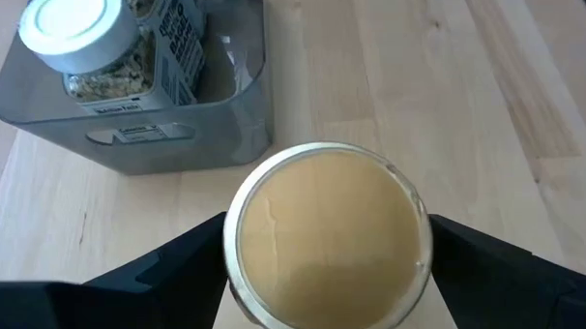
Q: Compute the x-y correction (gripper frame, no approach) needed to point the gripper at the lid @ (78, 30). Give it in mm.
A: 98 mm to the left, then 68 mm up
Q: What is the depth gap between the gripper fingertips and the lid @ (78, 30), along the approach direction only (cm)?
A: 4.3 cm
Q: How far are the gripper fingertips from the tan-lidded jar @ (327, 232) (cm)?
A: 2.4 cm
